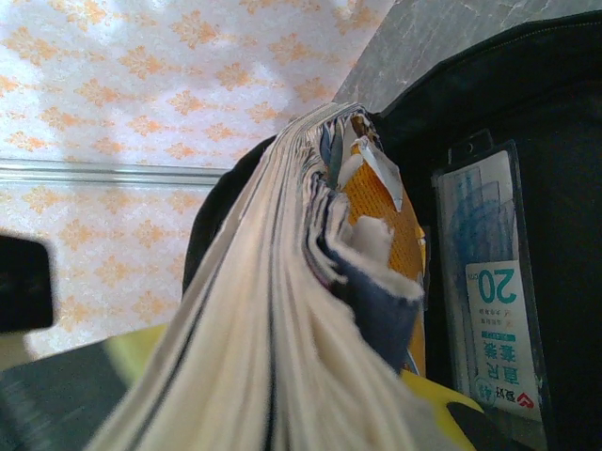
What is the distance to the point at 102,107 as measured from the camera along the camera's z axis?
1.835 feet

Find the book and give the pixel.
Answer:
[273, 319]

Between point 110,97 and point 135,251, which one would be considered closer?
point 110,97

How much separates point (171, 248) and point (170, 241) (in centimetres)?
1.5

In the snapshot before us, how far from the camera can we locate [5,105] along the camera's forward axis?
52.6 centimetres

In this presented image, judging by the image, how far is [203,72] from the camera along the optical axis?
52.1 centimetres

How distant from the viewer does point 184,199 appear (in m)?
0.761

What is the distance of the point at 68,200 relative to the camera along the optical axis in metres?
0.680

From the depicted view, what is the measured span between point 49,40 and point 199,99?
0.650 ft

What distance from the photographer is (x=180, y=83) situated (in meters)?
0.534

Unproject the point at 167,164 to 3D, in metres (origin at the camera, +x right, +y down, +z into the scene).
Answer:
(-0.276, -0.116, 0.740)

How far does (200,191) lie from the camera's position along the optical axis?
77.9 cm

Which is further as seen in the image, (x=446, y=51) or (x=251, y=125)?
(x=251, y=125)

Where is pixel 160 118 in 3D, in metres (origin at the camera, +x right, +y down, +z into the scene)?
(-0.239, -0.171, 0.604)

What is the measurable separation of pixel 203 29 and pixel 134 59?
108 millimetres

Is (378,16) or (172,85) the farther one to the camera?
(172,85)

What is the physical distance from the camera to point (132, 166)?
28.27 inches

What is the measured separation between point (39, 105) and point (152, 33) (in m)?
0.230
